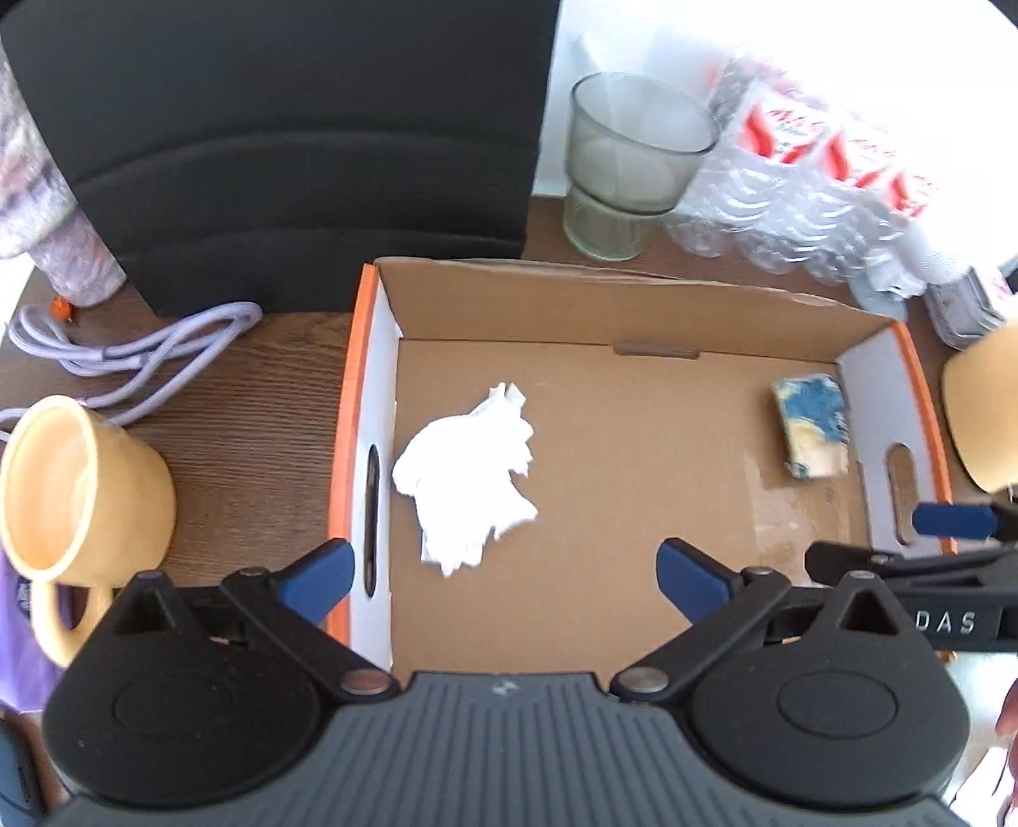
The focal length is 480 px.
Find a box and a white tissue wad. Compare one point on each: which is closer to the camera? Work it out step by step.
Box: at (644, 380), depth: about 27.6 cm
White tissue wad: at (453, 469), depth: about 22.0 cm
Comparison: 22.0 < 27.6
Closer to the camera: white tissue wad
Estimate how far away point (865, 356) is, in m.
0.267
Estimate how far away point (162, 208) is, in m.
0.187
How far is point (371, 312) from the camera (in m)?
0.201
